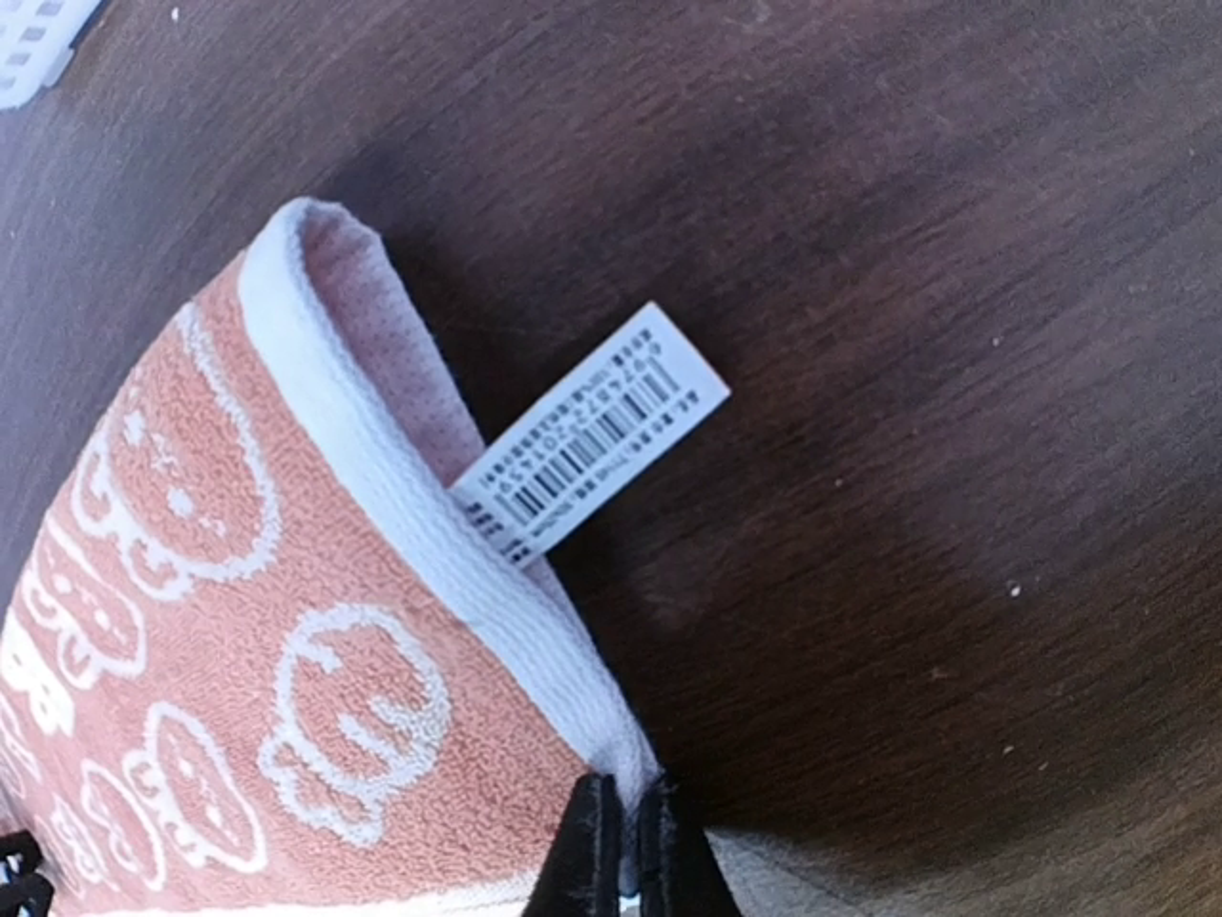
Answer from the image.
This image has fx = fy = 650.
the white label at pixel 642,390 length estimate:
1.4 in.
